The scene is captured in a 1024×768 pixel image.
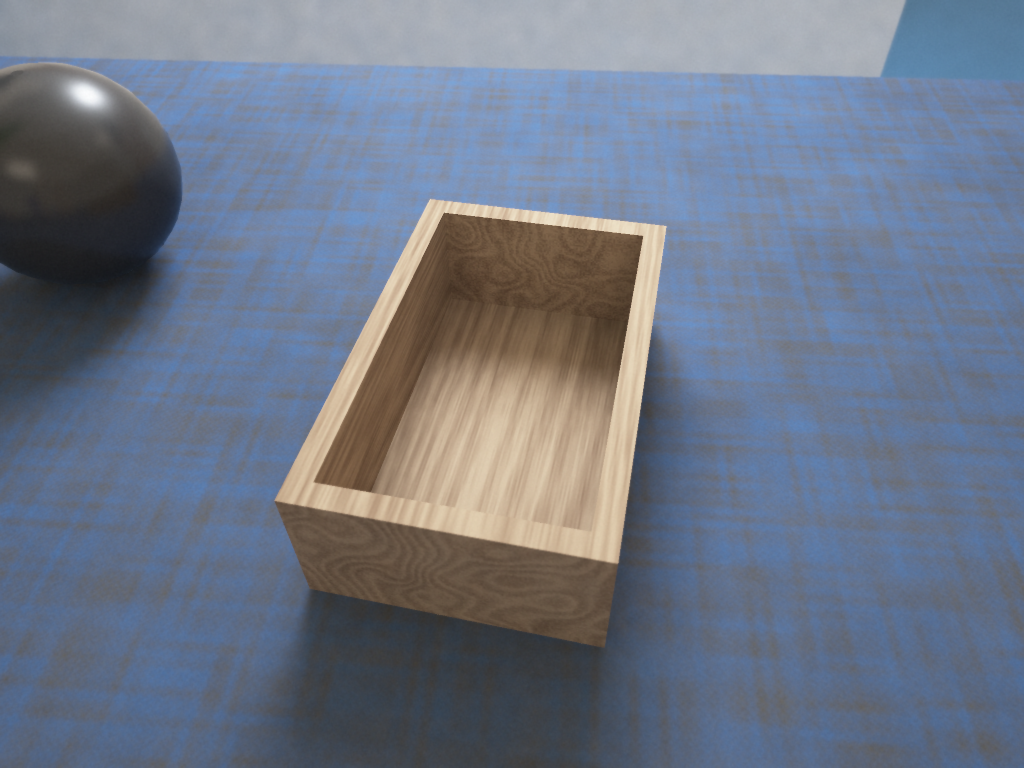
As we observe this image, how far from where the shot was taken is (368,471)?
19.4 cm

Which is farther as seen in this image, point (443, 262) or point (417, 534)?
point (443, 262)

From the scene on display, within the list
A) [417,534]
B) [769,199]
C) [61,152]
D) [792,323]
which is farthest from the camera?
[769,199]

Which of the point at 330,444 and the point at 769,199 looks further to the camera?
the point at 769,199

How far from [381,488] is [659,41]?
1.881 feet

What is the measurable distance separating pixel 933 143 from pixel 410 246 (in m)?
0.231

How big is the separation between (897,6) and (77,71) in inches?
24.28

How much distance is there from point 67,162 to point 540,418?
149mm

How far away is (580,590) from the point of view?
15.6 cm

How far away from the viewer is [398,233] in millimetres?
279

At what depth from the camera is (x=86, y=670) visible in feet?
0.558

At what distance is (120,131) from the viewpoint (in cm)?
22.7

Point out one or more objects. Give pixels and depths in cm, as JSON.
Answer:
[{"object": "tray", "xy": [486, 424], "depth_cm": 21.3}]

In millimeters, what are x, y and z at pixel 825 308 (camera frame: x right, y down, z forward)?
(100, -24, 248)

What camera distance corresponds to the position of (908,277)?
258mm

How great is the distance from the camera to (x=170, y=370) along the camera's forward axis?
0.765ft

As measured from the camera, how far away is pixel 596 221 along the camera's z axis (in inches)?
8.73

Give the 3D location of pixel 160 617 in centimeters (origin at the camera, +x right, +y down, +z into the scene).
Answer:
(-8.0, 5.3, 17.8)
